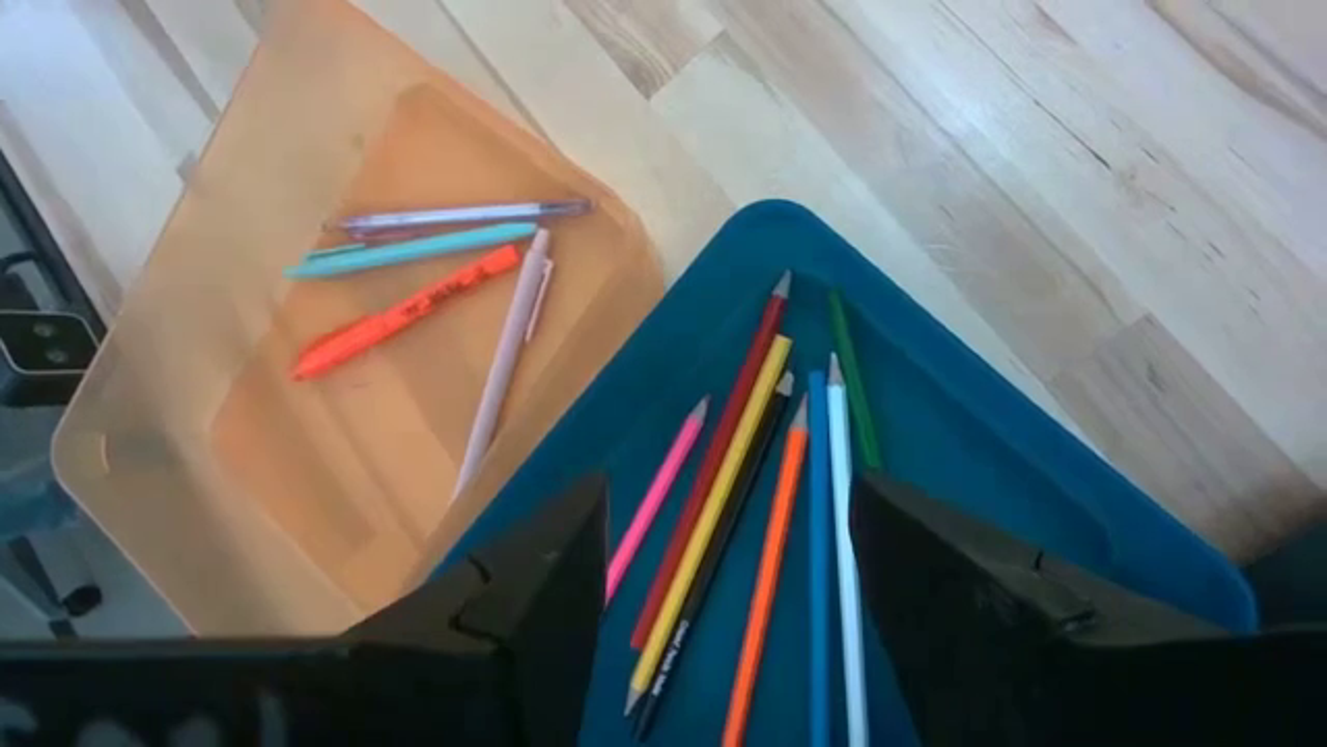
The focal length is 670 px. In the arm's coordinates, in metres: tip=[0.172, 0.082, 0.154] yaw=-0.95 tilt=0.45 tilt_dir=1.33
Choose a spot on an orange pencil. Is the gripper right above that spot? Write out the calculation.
Orange pencil: pixel (795, 447)
Spot straight below the gripper: (815, 417)
Error right in the image ≈ -0.009 m
Error up in the image ≈ -0.012 m
Image right, in the arm's axes = (cos(yaw), sin(yaw)) = (cos(-0.95), sin(-0.95)) = (0.582, -0.813)
Image up, in the arm's axes = (-sin(yaw), cos(yaw)) = (0.813, 0.582)
Move = error right × image right + error up × image up = -0.009 × (0.582, -0.813) + (-0.012) × (0.813, 0.582) = (-0.015, 0.000) m
Goal = tip + move = (0.172, 0.082) + (-0.015, 0.000) = (0.157, 0.082) m
Distance to move = √((-0.015)² + 0.000²) = 0.015 m
Lined up (within 0.02 m)? 0.015 < 0.02, so yes
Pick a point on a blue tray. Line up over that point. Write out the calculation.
Blue tray: pixel (975, 445)
Spot straight below the gripper: (815, 417)
Error right in the image ≈ 0.059 m
Error up in the image ≈ -0.010 m
Image right, in the arm's axes = (cos(yaw), sin(yaw)) = (cos(-0.95), sin(-0.95)) = (0.582, -0.813)
Image up, in the arm's axes = (-sin(yaw), cos(yaw)) = (0.813, 0.582)
Move = error right × image right + error up × image up = 0.059 × (0.582, -0.813) + (-0.010) × (0.813, 0.582) = (0.026, -0.054) m
Goal = tip + move = (0.172, 0.082) + (0.026, -0.054) = (0.198, 0.028) m
Distance to move = √(0.026² + (-0.054)²) = 0.060 m
Lined up already (within 0.02 m)? 0.060 ≥ 0.02, so no
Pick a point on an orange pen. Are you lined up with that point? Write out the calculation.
Orange pen: pixel (343, 343)
Spot straight below the gripper: (815, 417)
Error right in the image ≈ -0.229 m
Error up in the image ≈ 0.030 m
Image right, in the arm's axes = (cos(yaw), sin(yaw)) = (cos(-0.95), sin(-0.95)) = (0.582, -0.813)
Image up, in the arm's axes = (-sin(yaw), cos(yaw)) = (0.813, 0.582)
Move = error right × image right + error up × image up = -0.229 × (0.582, -0.813) + 0.030 × (0.813, 0.582) = (-0.109, 0.204) m
Goal = tip + move = (0.172, 0.082) + (-0.109, 0.204) = (0.063, 0.286) m
Distance to move = √((-0.109)² + 0.204²) = 0.231 m
Lined up (within 0.02 m)? 0.231 ≥ 0.02, so no
